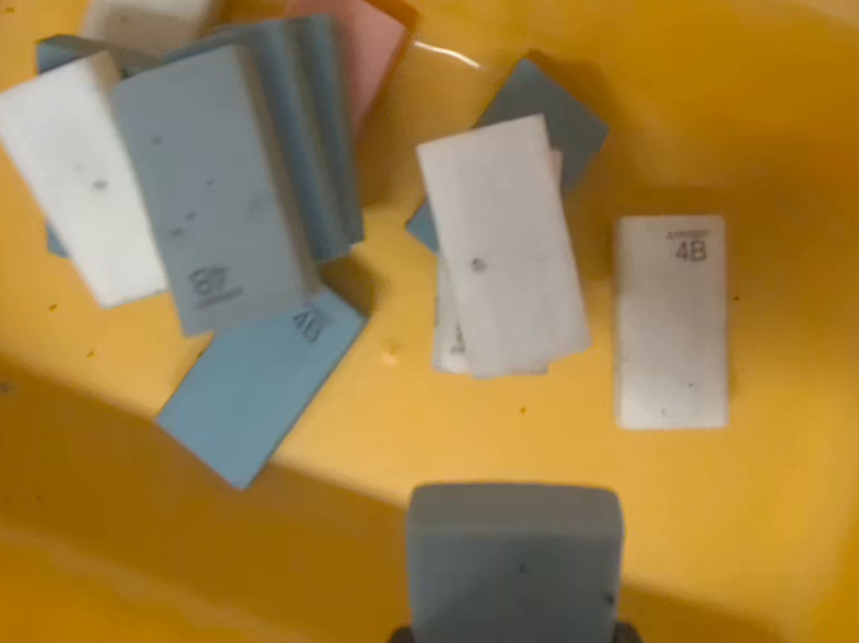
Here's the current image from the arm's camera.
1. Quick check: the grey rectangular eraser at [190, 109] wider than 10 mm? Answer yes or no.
Yes.
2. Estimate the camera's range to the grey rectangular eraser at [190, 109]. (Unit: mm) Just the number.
129
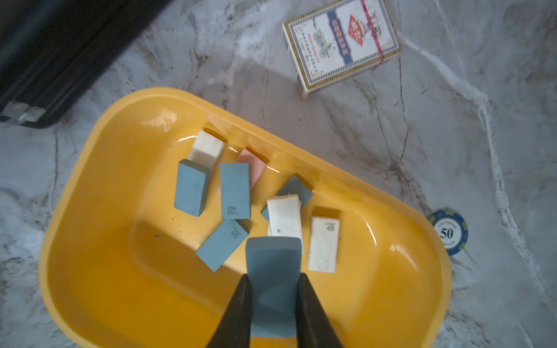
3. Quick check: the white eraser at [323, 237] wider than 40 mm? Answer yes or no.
No.
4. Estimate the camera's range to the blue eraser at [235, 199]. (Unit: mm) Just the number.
161
